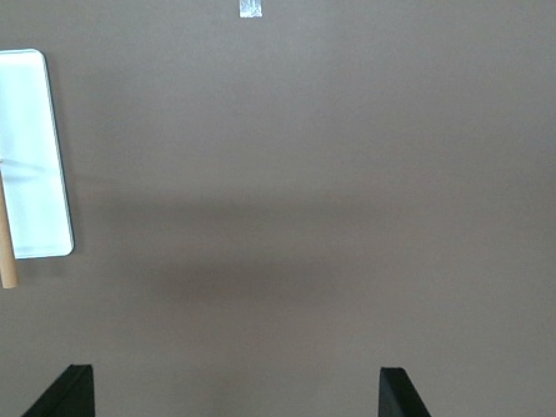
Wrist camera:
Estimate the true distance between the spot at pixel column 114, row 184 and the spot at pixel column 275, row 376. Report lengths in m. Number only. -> 0.324
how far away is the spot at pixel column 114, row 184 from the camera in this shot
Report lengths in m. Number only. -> 0.572
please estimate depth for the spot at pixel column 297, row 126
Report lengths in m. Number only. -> 0.572
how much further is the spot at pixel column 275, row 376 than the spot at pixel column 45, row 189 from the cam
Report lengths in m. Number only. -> 0.085
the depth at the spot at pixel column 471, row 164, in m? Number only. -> 0.597
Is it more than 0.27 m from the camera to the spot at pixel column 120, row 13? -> Yes
